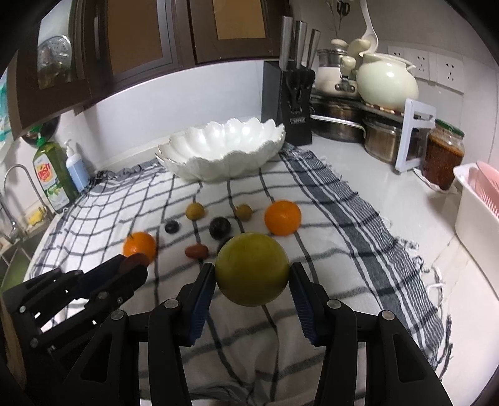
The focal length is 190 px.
How wide is the large yellow-green round fruit, so I know how far to open the claw? Report lengths in cm.
Around 4.3 centimeters
Out of the white scalloped bowl and the knife block, which is closer in?
The knife block
